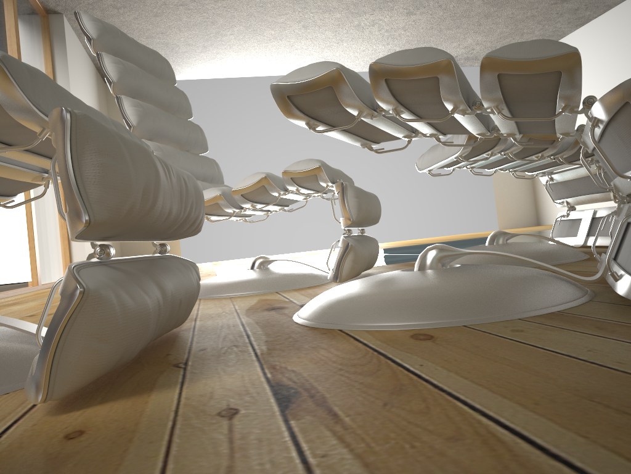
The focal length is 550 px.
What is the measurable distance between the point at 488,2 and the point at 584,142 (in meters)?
5.35

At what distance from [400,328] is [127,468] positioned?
0.49m

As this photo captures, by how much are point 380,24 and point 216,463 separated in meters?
6.24

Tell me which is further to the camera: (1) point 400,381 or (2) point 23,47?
(2) point 23,47

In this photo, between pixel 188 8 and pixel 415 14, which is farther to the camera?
pixel 415 14

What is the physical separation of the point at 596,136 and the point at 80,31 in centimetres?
562

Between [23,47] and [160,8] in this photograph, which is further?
[160,8]

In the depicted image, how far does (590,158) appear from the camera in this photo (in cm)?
167

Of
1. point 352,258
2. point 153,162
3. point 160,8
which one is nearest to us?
point 153,162

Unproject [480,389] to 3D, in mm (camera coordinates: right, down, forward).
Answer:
(142, 145, 469)

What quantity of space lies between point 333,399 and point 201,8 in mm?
5318

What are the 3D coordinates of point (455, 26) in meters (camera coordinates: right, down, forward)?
(1.63, -2.27, 6.38)

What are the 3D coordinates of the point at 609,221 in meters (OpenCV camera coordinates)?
(0.91, 0.00, 1.70)

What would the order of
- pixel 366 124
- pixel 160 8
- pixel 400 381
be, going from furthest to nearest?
pixel 160 8, pixel 366 124, pixel 400 381

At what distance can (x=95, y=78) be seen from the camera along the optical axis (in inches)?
252

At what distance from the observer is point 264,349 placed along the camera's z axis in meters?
0.76

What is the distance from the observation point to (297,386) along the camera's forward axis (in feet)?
1.79

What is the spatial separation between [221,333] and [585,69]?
23.8ft

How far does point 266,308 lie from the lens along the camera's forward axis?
4.07ft

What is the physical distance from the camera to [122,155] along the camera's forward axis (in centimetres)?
58

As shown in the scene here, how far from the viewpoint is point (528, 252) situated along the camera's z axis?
1615 mm

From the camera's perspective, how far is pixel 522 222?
26.7 ft

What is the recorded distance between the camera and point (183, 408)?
51 cm
